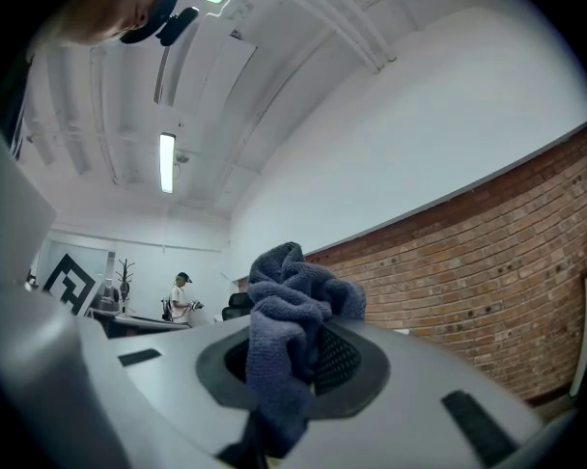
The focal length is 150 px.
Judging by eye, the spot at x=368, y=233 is 39 inches from the camera.
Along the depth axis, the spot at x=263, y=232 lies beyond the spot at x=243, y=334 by 77 inches.
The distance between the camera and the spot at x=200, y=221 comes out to 122 inches.
